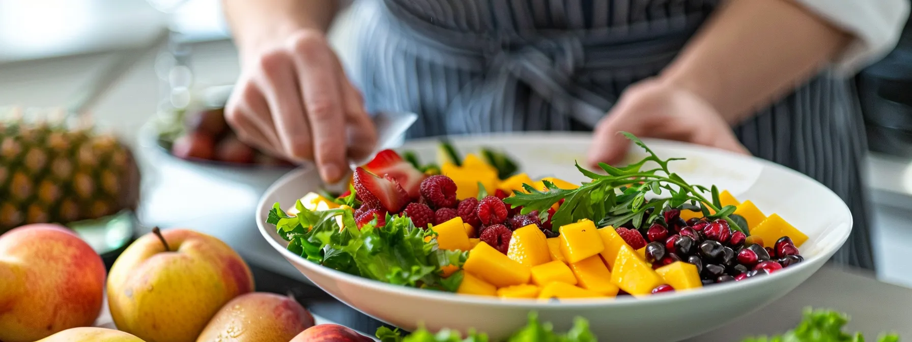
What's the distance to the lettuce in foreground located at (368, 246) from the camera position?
The estimated depth of the lettuce in foreground located at (368, 246) from the camera is 0.53 m.
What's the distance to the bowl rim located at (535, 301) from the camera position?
The estimated depth of the bowl rim located at (535, 301) from the camera is 0.48 m.
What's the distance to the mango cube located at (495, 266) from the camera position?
The estimated depth of the mango cube located at (495, 266) from the camera is 0.54 m.
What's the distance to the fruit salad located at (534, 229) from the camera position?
The estimated depth of the fruit salad located at (534, 229) from the camera is 0.57 m.
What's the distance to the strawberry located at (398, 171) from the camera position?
The estimated depth of the strawberry located at (398, 171) from the camera is 0.68 m.
